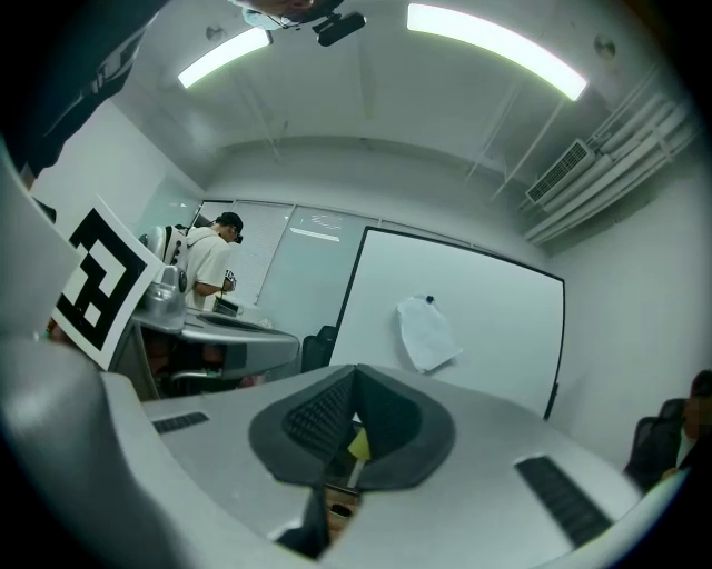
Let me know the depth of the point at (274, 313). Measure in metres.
~1.66 meters.
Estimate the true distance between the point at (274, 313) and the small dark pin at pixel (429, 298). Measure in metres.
~1.57 meters.
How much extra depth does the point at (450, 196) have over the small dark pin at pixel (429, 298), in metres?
~1.15 meters.
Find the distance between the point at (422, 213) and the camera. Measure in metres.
~1.80 meters.
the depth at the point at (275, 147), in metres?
~2.07 meters.
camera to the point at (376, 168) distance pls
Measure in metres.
~1.98 meters.
